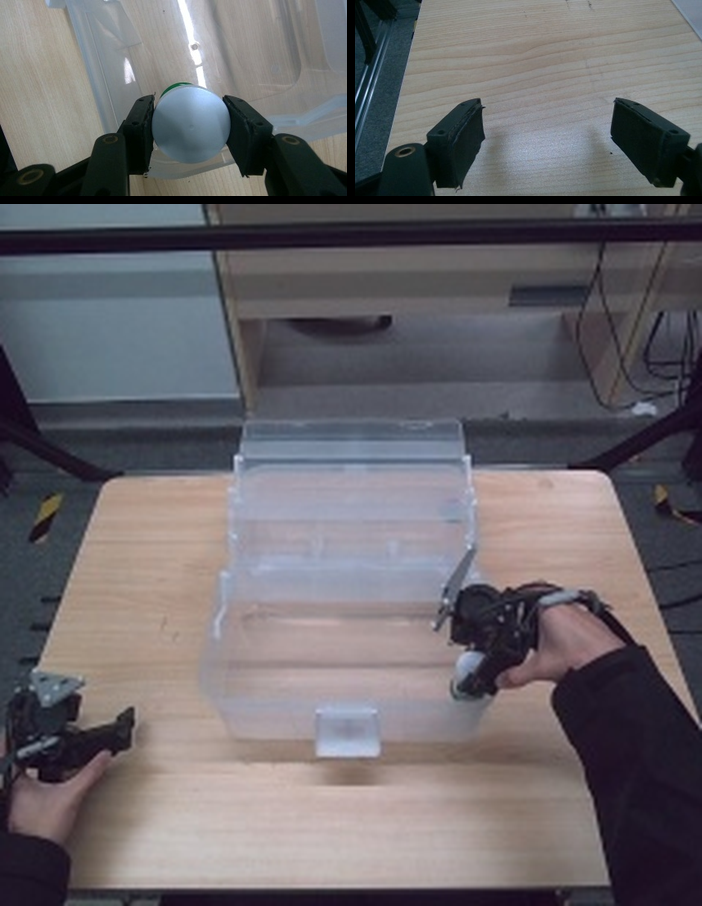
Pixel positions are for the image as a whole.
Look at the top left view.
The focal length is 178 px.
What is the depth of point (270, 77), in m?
0.191
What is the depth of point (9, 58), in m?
0.182
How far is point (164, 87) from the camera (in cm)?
18.8
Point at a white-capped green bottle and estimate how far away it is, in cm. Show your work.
Location: (190, 124)
Edge pixels: (191, 84), (191, 163)
Apparent size = 163 - 84 = 79 px
Real size ~ 4.0 cm
Distance = focal length * real size / apparent size = 178 * 4.0 / 79 = 9.0 cm
